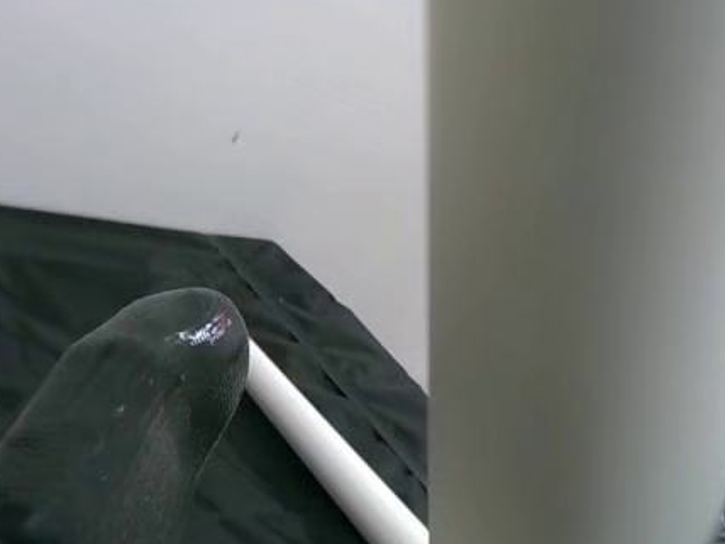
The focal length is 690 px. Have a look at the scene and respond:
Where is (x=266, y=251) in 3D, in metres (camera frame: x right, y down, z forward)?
(-0.106, -0.023, 0.773)

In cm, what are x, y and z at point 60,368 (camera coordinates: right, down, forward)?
(-3.1, 1.0, 7.2)

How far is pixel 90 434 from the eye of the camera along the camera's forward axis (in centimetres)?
6.3

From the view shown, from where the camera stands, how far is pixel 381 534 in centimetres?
41.6

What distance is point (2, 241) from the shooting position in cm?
52.0

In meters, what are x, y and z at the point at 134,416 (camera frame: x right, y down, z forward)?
(-0.022, 0.014, 0.067)

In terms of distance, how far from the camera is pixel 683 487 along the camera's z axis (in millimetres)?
66

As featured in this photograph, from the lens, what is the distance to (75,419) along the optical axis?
6.4 cm

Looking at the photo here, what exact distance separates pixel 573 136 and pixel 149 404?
0.155 ft

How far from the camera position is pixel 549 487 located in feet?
0.21

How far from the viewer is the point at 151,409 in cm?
6.9

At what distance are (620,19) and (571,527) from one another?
46 millimetres

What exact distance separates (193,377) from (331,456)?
0.39 m

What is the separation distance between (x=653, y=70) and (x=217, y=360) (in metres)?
0.06

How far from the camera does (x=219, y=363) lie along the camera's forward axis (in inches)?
3.30

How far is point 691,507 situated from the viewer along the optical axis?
0.07 meters

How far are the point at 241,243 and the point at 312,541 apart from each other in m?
0.41
